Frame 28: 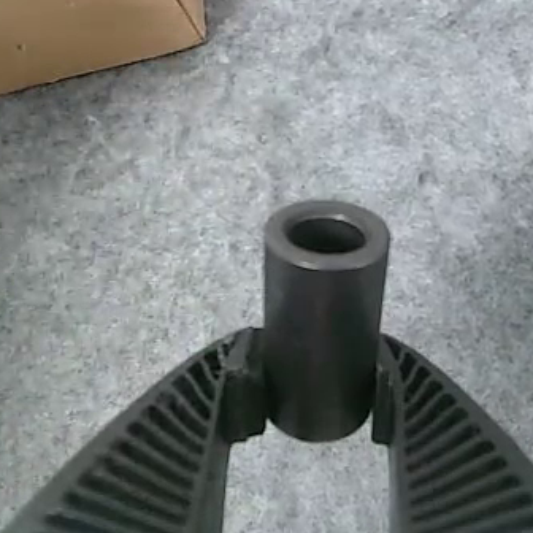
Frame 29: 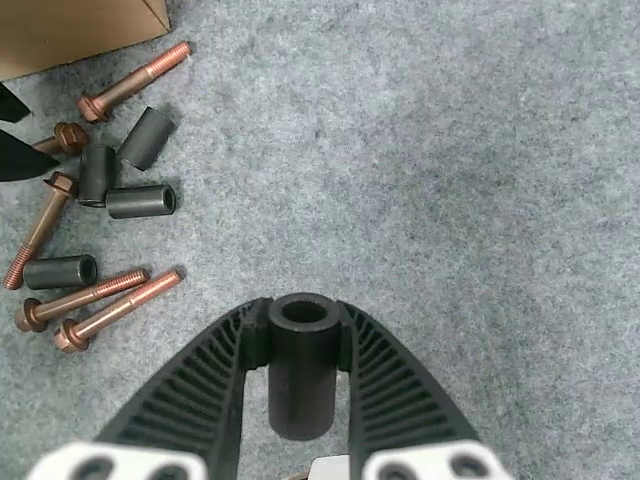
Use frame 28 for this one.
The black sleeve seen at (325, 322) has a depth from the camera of 4.4 inches.
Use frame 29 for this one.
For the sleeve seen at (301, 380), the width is 0.8 inches.
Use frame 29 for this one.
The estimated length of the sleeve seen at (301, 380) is 1.7 inches.
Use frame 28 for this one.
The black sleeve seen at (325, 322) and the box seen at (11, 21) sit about 8.3 inches from each other.
